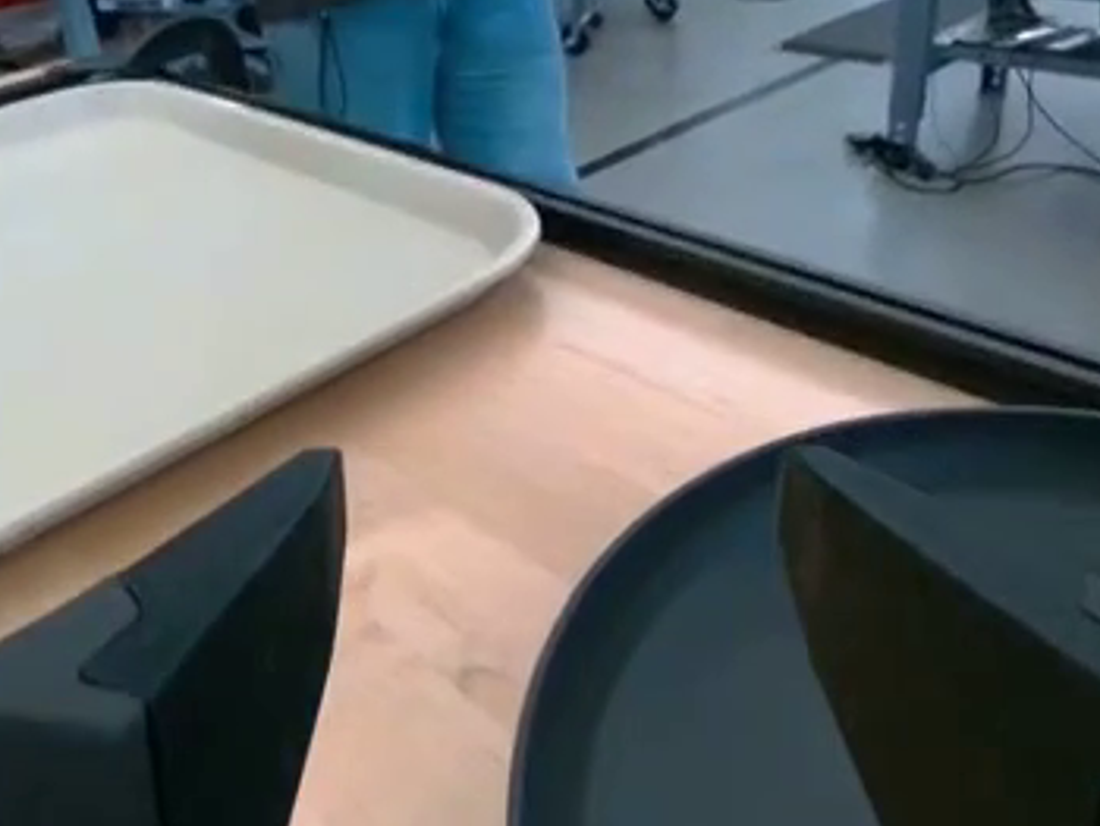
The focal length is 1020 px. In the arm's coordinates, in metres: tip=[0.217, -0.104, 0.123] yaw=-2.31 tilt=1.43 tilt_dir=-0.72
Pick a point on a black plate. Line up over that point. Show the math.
Black plate: pixel (708, 661)
Going straight down, the gripper lands: below the picture
Error right in the picture: about 0.037 m
Error up in the picture: about 0.080 m
Picture right, in the arm's axes = (cos(yaw), sin(yaw)) = (cos(-2.31), sin(-2.31)) = (-0.674, -0.739)
Picture up, in the arm's axes = (-sin(yaw), cos(yaw)) = (0.739, -0.674)
Move = error right * picture right + error up * picture up = 0.037 * (-0.674, -0.739) + 0.080 * (0.739, -0.674) = (0.034, -0.081) m
New position = tip + move = (0.217, -0.104) + (0.034, -0.081) = (0.251, -0.185) m
Length of the move = sqrt(0.034^2 + (-0.081)^2) = 0.088 m
Lined up to begin with (within 0.02 m)? 0.088 >= 0.02, so no
